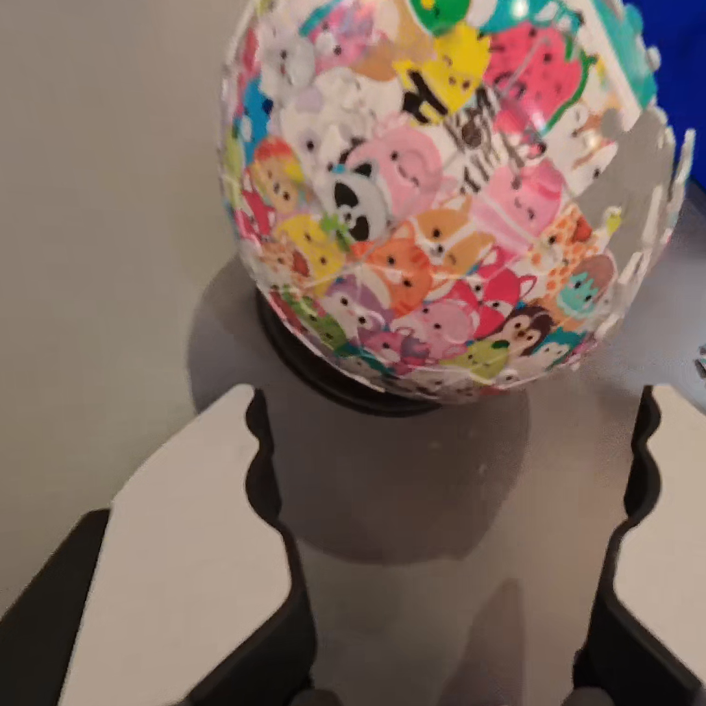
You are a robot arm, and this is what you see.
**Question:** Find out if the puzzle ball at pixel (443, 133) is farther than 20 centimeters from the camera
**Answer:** No

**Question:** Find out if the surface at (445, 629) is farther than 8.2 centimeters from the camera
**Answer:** Yes

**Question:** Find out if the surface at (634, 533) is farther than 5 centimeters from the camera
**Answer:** Yes

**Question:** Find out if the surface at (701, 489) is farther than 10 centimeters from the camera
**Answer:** No

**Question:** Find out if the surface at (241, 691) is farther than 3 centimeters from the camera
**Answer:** Yes

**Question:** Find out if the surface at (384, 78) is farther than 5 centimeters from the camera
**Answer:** Yes

